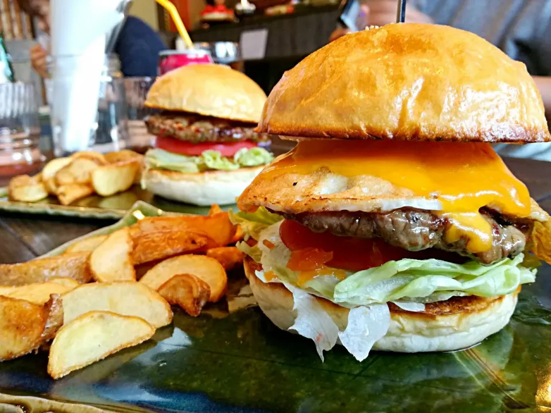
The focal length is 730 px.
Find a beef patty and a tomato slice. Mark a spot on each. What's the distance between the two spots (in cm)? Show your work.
Beef patty: pixel (416, 231), depth ≈ 28.2 cm
Tomato slice: pixel (353, 249), depth ≈ 30.7 cm
Gap in the image plane ≈ 2.3 cm
Depth gap = 30.7 - 28.2 = 2.5 cm
Straight-line distance = √(gap in the image plane² + depth gap²) = √(2.3² + 2.5²) = 3.4 cm
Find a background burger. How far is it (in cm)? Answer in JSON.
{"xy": [204, 134], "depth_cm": 53.9}
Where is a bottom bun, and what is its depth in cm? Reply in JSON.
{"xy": [405, 326], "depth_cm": 29.3}
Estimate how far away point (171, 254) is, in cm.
37.7
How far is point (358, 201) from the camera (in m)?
0.28
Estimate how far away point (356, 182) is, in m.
0.29
